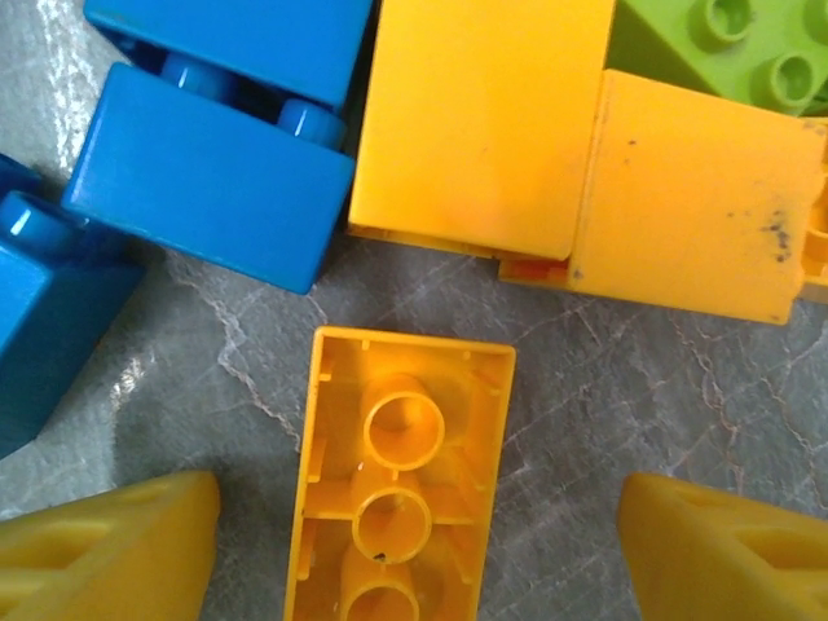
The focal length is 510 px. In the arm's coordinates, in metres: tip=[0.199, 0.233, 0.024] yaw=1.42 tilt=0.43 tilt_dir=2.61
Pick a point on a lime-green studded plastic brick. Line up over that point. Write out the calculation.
Lime-green studded plastic brick: pixel (757, 52)
Going straight down, the gripper lands at: (421, 496)
Gap right in the picture ~ 0.057 m
Gap up in the picture ~ 0.079 m
Picture right, in the arm's axes = (cos(yaw), sin(yaw)) = (cos(1.42), sin(1.42)) = (0.150, 0.989)
Picture up, in the arm's axes = (-sin(yaw), cos(yaw)) = (-0.989, 0.150)
Move = gap right * picture right + gap up * picture up = 0.057 * (0.150, 0.989) + 0.079 * (-0.989, 0.150) = (-0.070, 0.068) m
Target = tip + move = (0.199, 0.233) + (-0.070, 0.068) = (0.129, 0.301) m
Length of the move = sqrt((-0.070)**2 + 0.068**2) = 0.098 m
Already lined up (within 0.02 m)? 0.098 >= 0.02, so no
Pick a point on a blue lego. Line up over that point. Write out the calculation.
Blue lego: pixel (220, 181)
Going straight down, the gripper lands at: (421, 496)
Gap right in the picture ~ -0.029 m
Gap up in the picture ~ 0.053 m
Picture right, in the arm's axes = (cos(yaw), sin(yaw)) = (cos(1.42), sin(1.42)) = (0.150, 0.989)
Picture up, in the arm's axes = (-sin(yaw), cos(yaw)) = (-0.989, 0.150)
Move = gap right * picture right + gap up * picture up = -0.029 * (0.150, 0.989) + 0.053 * (-0.989, 0.150) = (-0.057, -0.021) m
Target = tip + move = (0.199, 0.233) + (-0.057, -0.021) = (0.142, 0.212) m
Length of the move = sqrt((-0.057)**2 + (-0.021)**2) = 0.061 m
Already lined up (within 0.02 m)? 0.061 >= 0.02, so no
